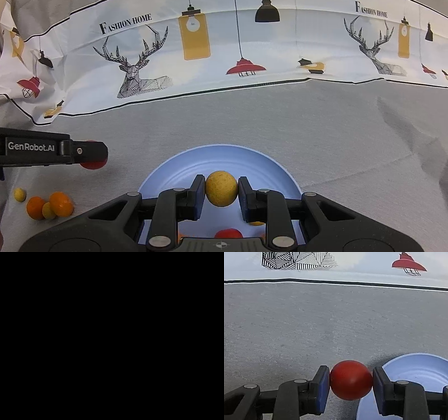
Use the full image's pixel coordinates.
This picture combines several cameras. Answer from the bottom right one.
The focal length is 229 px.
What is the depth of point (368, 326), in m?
0.325
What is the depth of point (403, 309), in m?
0.365
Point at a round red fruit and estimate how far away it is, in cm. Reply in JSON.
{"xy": [351, 380], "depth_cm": 14.4}
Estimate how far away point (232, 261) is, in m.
0.318
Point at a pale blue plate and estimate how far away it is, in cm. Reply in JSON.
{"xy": [429, 372], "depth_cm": 29.7}
